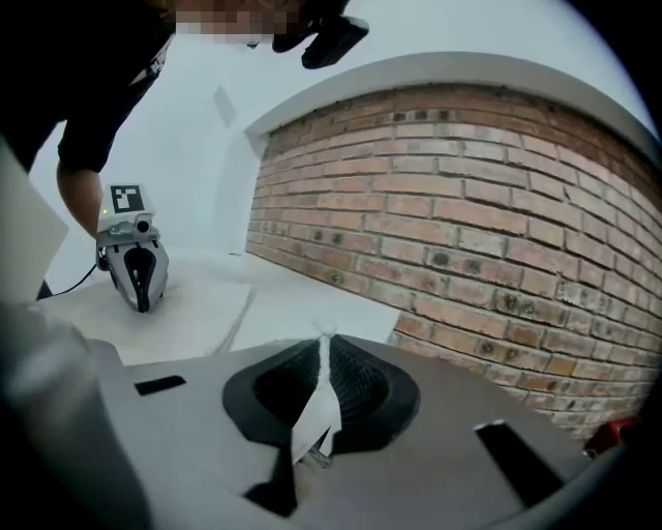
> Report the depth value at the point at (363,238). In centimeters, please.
43.7 cm
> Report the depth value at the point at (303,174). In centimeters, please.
57.6 cm
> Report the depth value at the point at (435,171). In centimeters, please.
31.9 cm
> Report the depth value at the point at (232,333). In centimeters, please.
18.7 cm
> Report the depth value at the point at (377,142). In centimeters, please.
40.4 cm
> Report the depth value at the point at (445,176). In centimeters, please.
30.7 cm
